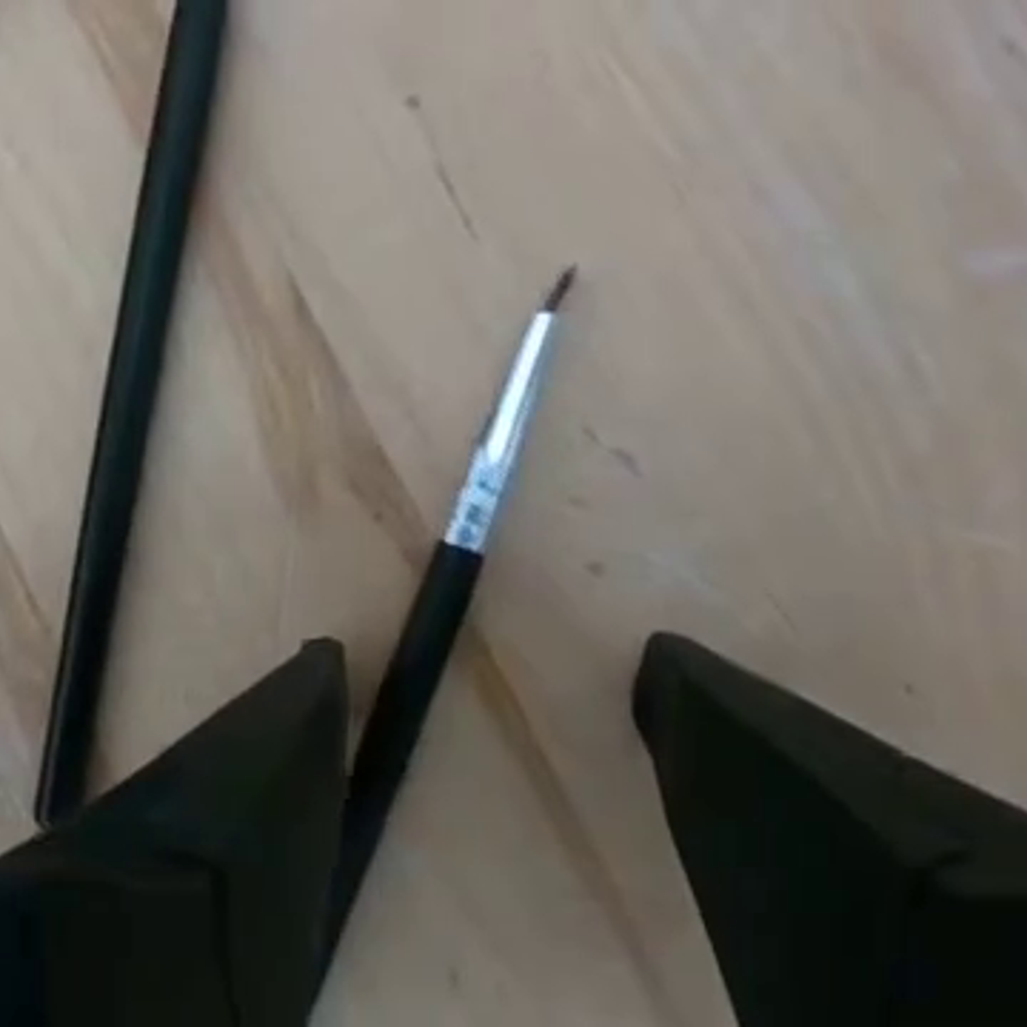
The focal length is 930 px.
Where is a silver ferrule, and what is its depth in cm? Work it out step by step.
Pixel: (503, 437)
Edges: (462, 549), (547, 312)
Size in the image = sqrt((547 - 462)^2 + (549 - 312)^2) = 252 px
Actual size: about 2.5 cm
Depth = focal length * actual size / size in the image = 930 * 2.5 / 252 = 9.2 cm
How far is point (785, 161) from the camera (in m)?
0.09
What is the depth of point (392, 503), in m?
0.09
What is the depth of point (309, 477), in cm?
9.2
